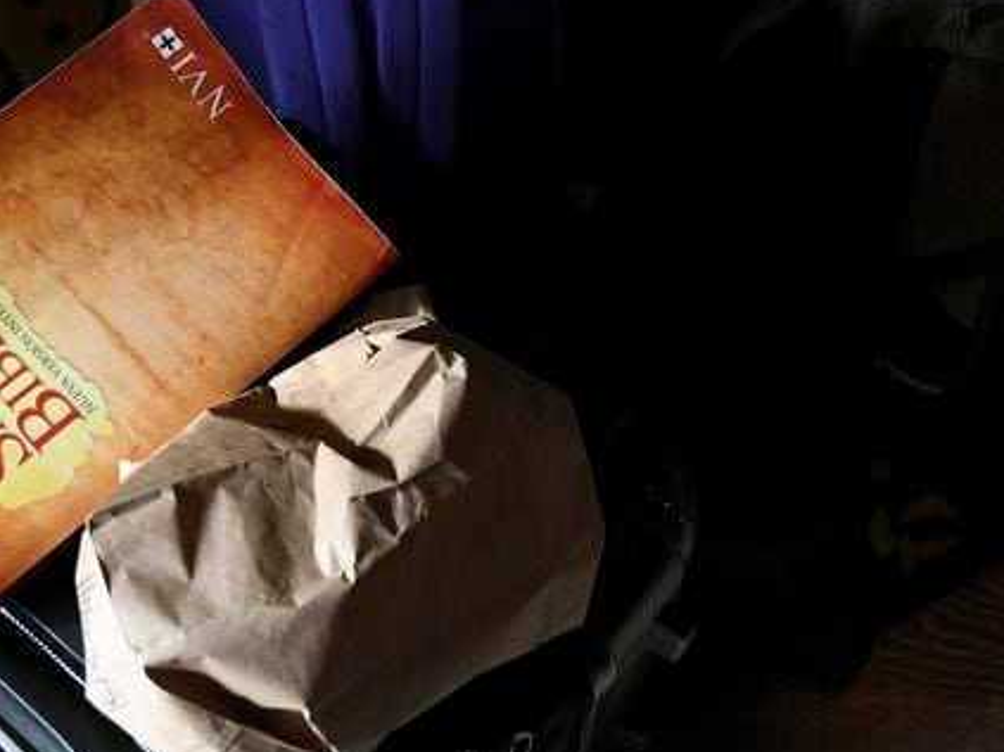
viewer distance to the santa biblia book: 94.4 cm
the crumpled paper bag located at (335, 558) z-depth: 87.3 cm
